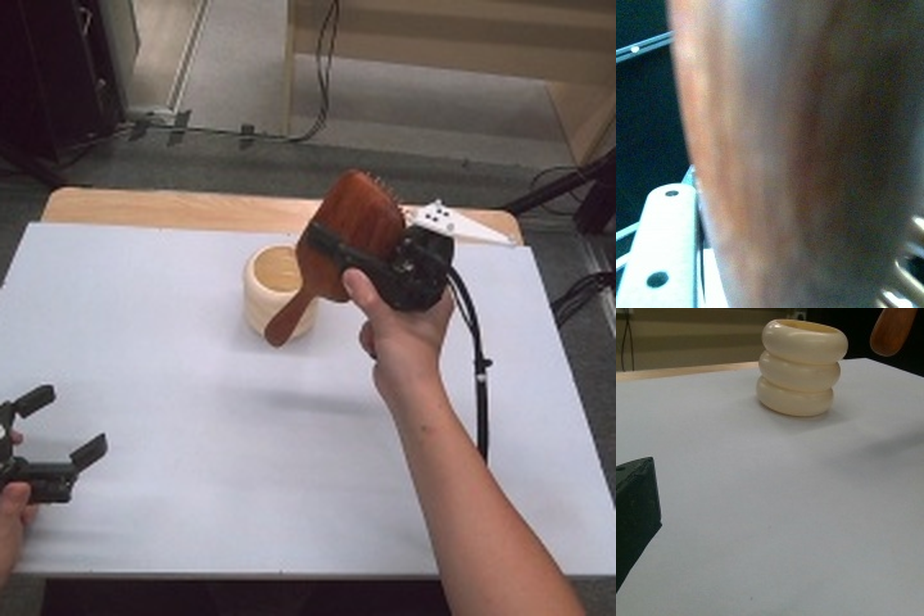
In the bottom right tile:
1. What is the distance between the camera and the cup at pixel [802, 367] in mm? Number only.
317
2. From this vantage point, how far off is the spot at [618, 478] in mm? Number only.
75
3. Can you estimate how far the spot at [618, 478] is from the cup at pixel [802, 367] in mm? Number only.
279
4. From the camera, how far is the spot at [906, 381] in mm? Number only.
558
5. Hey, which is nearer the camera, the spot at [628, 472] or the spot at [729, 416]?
spot at [628, 472]
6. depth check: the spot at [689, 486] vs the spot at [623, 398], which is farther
spot at [623, 398]
